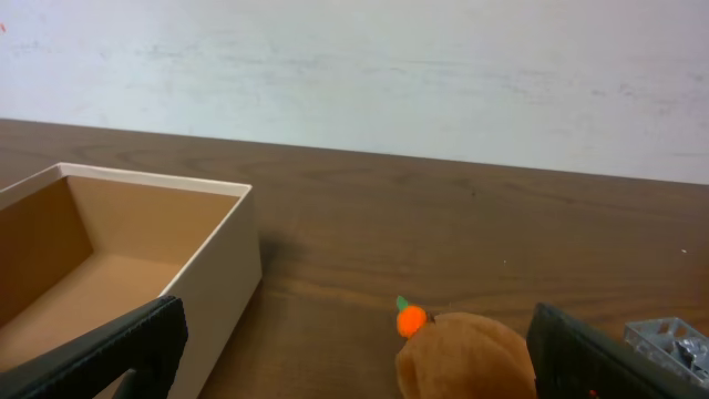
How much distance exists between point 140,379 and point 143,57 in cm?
65.1

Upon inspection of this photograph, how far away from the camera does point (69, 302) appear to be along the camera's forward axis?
1.007ft

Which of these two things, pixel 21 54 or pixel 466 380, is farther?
pixel 21 54

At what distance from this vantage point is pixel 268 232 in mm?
405

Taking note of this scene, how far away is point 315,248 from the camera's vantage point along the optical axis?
0.38 metres

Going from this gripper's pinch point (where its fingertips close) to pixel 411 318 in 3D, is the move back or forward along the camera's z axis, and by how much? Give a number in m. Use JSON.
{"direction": "forward", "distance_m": 0.159}

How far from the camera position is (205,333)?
235 millimetres

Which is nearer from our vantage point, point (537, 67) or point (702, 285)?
point (702, 285)

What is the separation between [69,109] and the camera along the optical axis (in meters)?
0.66

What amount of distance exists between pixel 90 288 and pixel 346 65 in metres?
0.43

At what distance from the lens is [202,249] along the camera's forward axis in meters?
0.22

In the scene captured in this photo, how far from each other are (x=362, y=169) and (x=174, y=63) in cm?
35.8

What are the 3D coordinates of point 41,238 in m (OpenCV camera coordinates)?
(-0.260, 0.034, 0.299)

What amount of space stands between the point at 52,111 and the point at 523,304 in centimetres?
83.9

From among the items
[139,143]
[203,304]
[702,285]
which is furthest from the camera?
[139,143]

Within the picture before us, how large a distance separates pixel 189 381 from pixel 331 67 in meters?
0.47

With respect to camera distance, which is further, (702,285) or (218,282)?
(702,285)

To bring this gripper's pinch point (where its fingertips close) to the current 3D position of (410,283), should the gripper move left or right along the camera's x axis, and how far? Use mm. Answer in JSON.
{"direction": "right", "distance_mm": 57}

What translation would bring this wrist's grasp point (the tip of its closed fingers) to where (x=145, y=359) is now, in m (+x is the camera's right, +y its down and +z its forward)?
(-0.047, 0.002, -0.014)

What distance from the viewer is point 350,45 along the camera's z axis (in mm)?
536

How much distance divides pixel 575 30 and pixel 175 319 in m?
0.59

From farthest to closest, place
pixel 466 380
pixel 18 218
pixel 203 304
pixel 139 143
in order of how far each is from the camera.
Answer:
pixel 139 143 → pixel 18 218 → pixel 203 304 → pixel 466 380

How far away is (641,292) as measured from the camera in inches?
13.73

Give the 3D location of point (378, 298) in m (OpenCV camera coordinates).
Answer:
(0.025, 0.091, 0.326)

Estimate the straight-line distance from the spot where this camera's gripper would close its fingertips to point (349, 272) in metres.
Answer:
0.26

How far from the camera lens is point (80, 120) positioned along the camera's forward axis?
2.200 ft

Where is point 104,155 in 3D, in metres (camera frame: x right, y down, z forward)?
(-0.386, -0.066, 0.558)
